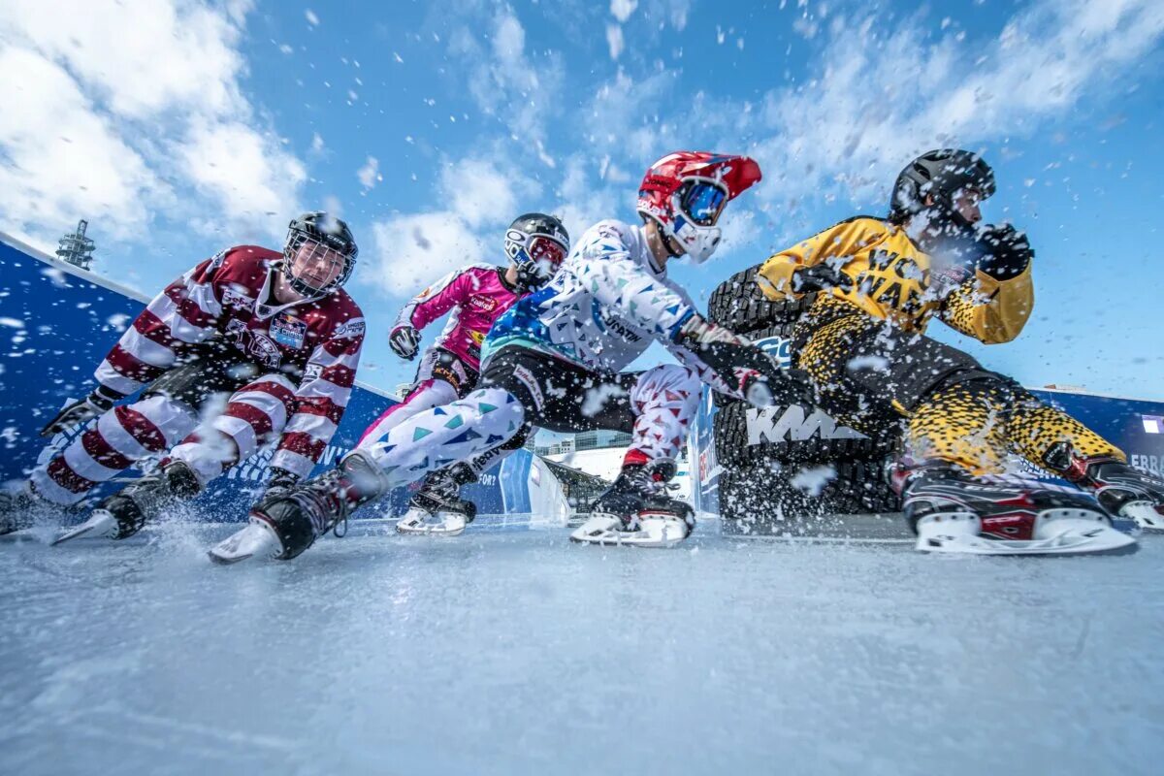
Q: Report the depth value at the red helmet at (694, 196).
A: about 4.3 ft
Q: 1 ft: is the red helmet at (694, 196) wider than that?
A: no
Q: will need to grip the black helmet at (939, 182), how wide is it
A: about 0.8 ft
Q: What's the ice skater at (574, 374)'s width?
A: about 1.9 ft
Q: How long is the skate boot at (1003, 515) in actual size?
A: about 1.1 ft
